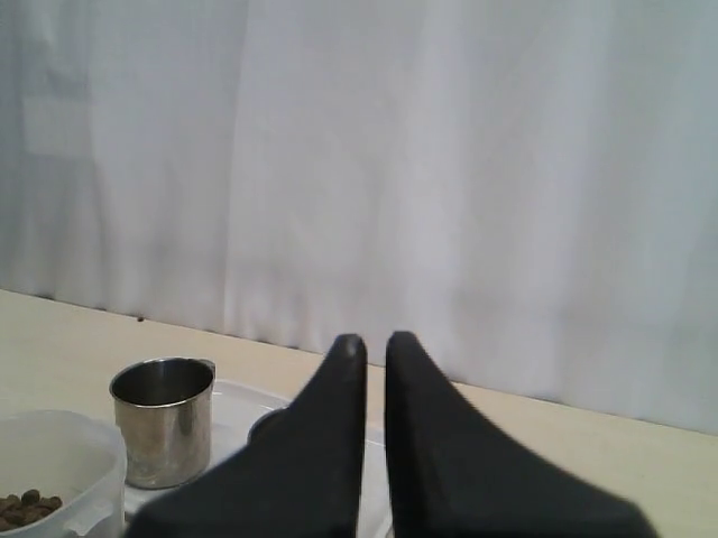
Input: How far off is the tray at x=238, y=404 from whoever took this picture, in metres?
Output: I'd estimate 0.606 m.
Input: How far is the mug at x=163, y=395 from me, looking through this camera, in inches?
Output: I'd say 20.1 in.
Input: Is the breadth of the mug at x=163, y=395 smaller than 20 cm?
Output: Yes.
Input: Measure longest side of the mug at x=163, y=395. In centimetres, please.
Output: 11.1 cm.
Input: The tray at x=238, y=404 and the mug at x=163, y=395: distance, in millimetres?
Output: About 112 mm.
